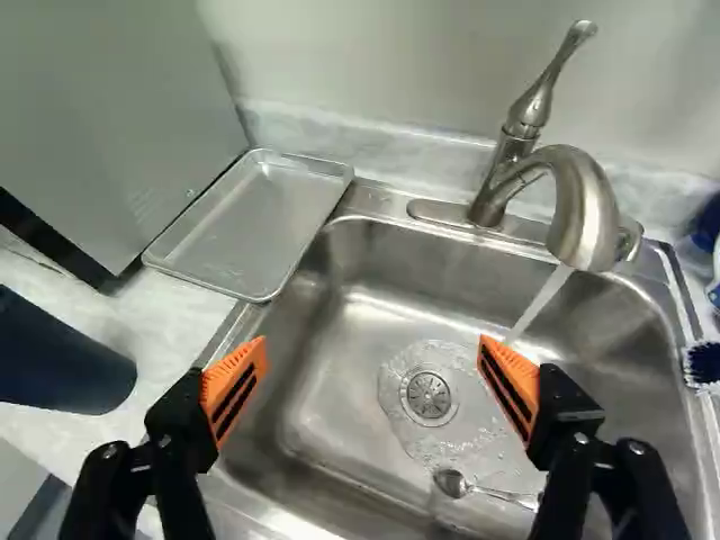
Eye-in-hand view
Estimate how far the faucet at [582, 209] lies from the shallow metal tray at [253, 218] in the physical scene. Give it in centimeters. 47.6 cm
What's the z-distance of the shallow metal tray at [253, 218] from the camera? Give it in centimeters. 49.0 cm
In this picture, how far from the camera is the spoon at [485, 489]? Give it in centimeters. 43.4 cm
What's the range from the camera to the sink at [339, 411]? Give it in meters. 0.503 m
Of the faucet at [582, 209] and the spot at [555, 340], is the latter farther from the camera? yes
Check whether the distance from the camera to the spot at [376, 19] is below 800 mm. yes
